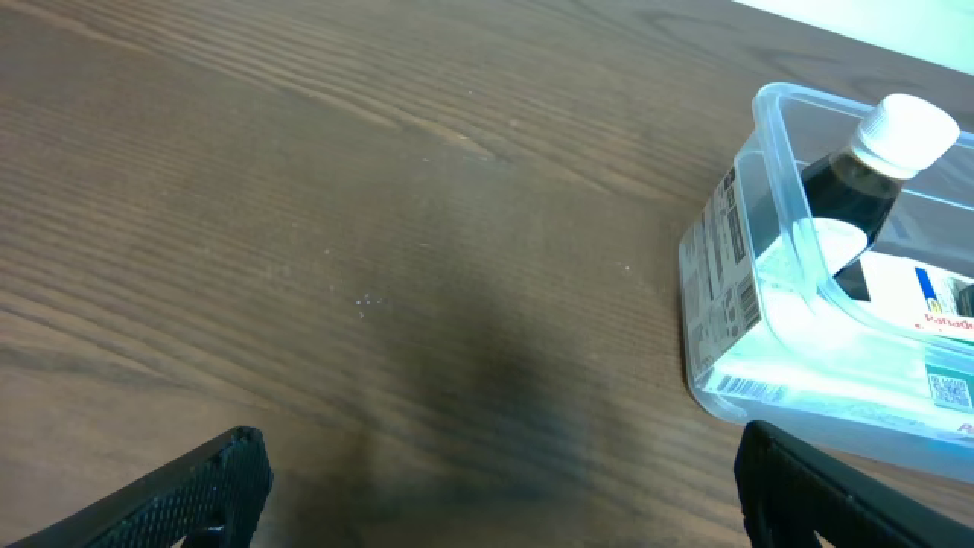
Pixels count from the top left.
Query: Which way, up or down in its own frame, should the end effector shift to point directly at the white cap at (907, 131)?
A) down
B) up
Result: B
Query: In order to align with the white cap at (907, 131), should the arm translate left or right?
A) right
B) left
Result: A
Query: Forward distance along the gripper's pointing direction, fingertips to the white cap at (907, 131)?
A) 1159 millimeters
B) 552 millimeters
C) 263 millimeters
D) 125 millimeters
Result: D
